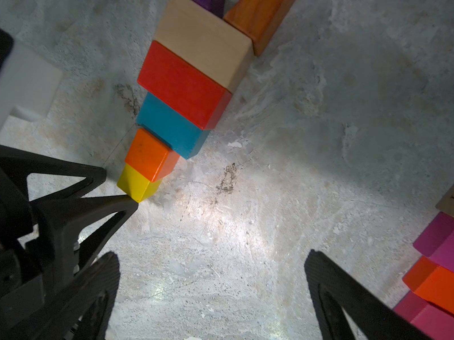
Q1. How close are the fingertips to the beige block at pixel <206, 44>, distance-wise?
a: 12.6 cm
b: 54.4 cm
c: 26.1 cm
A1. a: 12.6 cm

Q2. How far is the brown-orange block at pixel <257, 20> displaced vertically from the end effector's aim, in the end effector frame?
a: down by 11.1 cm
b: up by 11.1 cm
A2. b: up by 11.1 cm

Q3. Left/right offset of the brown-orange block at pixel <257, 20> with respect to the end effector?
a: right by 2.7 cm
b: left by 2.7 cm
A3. a: right by 2.7 cm

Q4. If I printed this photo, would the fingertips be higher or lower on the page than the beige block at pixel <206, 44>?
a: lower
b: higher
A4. a: lower

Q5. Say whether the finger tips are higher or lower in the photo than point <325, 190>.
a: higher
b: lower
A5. b: lower

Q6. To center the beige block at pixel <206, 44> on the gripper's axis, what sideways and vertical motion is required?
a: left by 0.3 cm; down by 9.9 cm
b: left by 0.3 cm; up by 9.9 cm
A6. b: left by 0.3 cm; up by 9.9 cm

